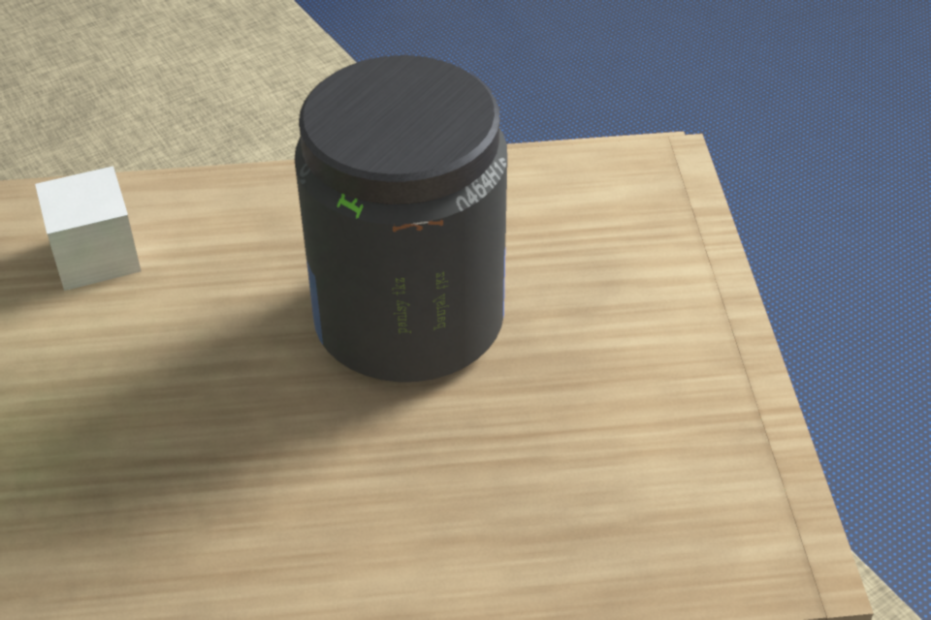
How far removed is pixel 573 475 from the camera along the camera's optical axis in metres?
0.553

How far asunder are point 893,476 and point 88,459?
1.596 meters

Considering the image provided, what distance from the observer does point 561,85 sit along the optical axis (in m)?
2.588

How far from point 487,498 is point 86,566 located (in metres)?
0.155

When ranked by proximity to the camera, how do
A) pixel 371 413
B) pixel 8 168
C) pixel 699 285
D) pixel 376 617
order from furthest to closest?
pixel 8 168
pixel 699 285
pixel 371 413
pixel 376 617

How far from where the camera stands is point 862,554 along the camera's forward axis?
1.865m

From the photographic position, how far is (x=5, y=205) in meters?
0.667

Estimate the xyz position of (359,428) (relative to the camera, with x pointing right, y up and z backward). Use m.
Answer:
(-0.044, -0.049, -0.570)

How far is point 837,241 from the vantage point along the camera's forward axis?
7.514ft

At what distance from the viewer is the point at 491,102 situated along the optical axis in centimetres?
53.4

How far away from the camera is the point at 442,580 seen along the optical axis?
1.704 ft

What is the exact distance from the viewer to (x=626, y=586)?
1.697ft

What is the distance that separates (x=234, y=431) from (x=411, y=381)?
0.076 metres

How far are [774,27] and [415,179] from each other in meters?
2.350

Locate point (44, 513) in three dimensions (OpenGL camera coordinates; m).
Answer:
(-0.164, -0.080, -0.541)

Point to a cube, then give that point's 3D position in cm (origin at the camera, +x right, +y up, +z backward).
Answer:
(88, 228), at (-16.5, 3.6, -60.7)

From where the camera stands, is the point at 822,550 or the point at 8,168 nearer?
the point at 822,550

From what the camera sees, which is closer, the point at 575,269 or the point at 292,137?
the point at 575,269
